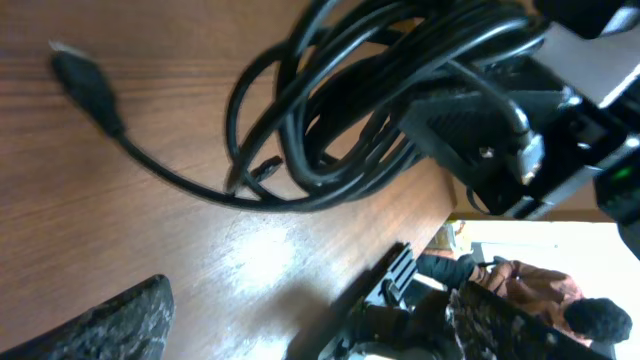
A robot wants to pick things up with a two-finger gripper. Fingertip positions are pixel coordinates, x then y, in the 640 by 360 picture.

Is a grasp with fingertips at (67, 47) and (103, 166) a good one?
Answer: Yes

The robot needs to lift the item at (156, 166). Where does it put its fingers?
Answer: [[88, 161], [137, 129]]

